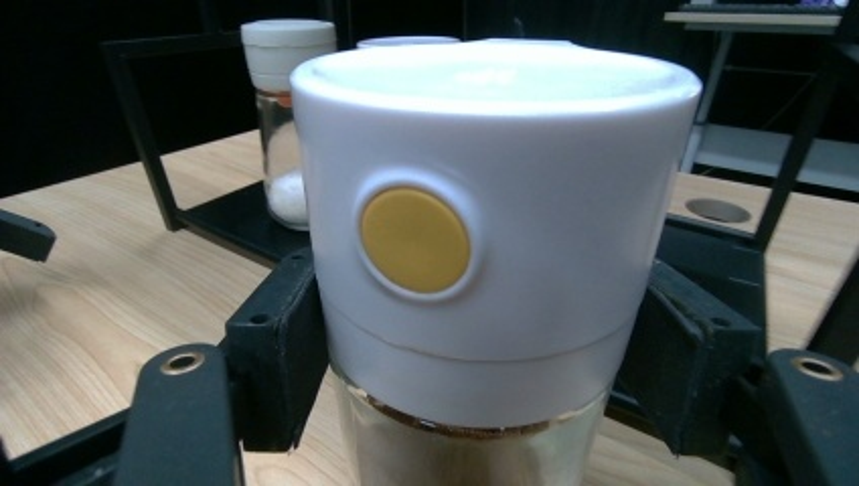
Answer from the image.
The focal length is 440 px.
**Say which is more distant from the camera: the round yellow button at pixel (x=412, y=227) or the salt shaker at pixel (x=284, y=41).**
salt shaker

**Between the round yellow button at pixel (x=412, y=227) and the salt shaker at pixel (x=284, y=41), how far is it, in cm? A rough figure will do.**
25

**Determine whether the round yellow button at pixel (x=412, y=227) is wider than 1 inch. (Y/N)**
N.

